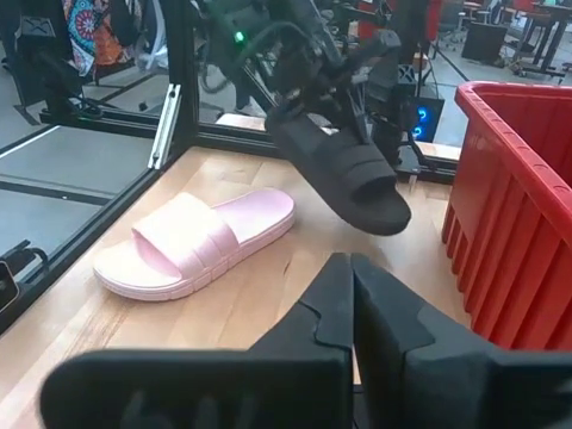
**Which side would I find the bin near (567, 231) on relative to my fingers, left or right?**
Right, that's it.

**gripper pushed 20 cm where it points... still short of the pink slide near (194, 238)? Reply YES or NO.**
YES

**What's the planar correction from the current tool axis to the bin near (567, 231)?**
The gripper should go 13.5 cm right and 3.1 cm down.

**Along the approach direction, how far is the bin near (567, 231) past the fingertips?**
10.6 cm from the fingertips.

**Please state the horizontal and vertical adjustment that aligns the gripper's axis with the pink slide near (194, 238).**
It's 13.7 cm left and 11.4 cm down.

